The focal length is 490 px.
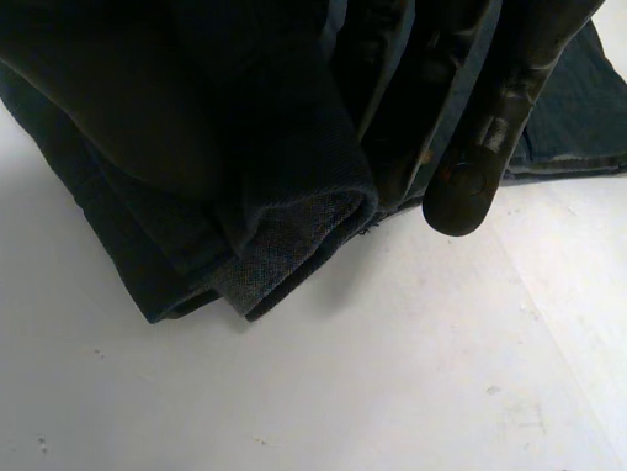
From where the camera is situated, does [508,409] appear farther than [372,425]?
Yes

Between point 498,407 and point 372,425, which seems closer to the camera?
point 372,425

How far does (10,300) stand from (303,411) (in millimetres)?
82

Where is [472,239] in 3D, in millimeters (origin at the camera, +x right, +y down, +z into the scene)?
(67, 2, 207)

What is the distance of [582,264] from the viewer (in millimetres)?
245

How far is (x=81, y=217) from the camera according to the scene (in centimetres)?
12.9

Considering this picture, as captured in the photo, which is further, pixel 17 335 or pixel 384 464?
pixel 384 464

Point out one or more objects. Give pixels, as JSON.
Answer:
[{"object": "dark cloth", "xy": [227, 176]}]

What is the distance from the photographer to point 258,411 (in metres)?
0.133

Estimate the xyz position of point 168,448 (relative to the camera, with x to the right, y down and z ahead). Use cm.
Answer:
(-3.6, 5.2, 12.0)

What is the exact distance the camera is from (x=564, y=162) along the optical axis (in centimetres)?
26.0

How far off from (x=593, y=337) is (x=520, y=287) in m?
0.049

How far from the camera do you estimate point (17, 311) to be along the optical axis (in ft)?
0.372

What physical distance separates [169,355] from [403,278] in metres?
0.089

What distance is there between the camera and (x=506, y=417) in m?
0.180

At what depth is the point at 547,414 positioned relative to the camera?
192mm

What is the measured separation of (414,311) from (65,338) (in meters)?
0.113

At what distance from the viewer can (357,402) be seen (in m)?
0.150
